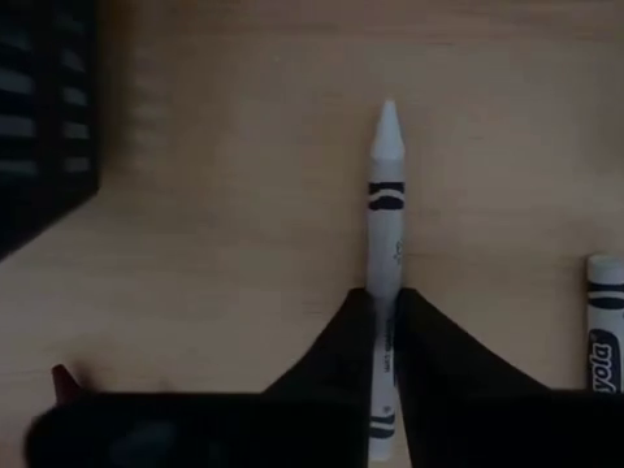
Looking at this photo, what's the depth of the spot at pixel (297, 31)? Answer in a sentence.
Answer:
The camera depth at the spot at pixel (297, 31) is 0.092 meters.
What is the distance between the camera and the spot at pixel (150, 154)? Answer in a sentence.
Answer:
The z-distance from the camera to the spot at pixel (150, 154) is 0.101 meters.
In this picture, how far from the camera is the spot at pixel (258, 356)? Answer in a sentence.
Answer:
The camera's distance to the spot at pixel (258, 356) comes out to 0.109 meters.
How far does the camera sit from the spot at pixel (180, 297)? Answer in a sentence.
Answer:
The range from the camera to the spot at pixel (180, 297) is 0.108 meters.
